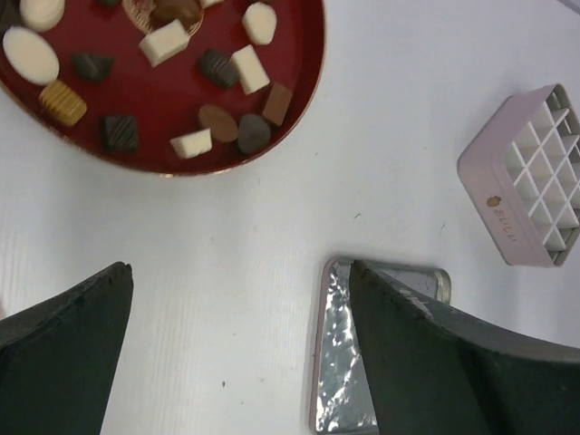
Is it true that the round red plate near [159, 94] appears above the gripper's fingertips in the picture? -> Yes.
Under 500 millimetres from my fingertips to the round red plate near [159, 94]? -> yes
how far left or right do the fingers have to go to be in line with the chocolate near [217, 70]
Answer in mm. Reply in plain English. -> Relative to the jaws, the side-to-side position of the chocolate near [217, 70] is 19 millimetres to the left.
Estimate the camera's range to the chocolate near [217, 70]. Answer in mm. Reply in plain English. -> From the lens, the chocolate near [217, 70] is about 321 millimetres away.
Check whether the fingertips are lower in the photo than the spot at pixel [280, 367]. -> No.
